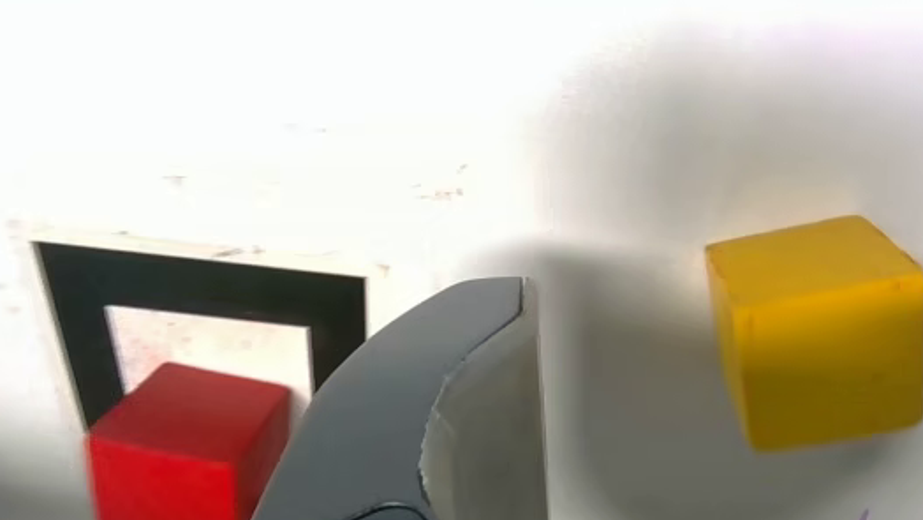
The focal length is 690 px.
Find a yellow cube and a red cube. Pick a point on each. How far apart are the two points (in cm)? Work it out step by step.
Yellow cube: at (821, 304), depth ≈ 14.6 cm
Red cube: at (184, 455), depth ≈ 18.1 cm
Difference in the image plane ≈ 15.9 cm
Depth difference = 18.1 - 14.6 = 3.5 cm
Distance = √(difference in the image plane² + depth difference²) = √(15.9² + 3.5²) = 16.3 cm
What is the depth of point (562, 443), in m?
0.217
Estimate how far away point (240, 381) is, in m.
0.211
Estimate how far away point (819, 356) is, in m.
0.151
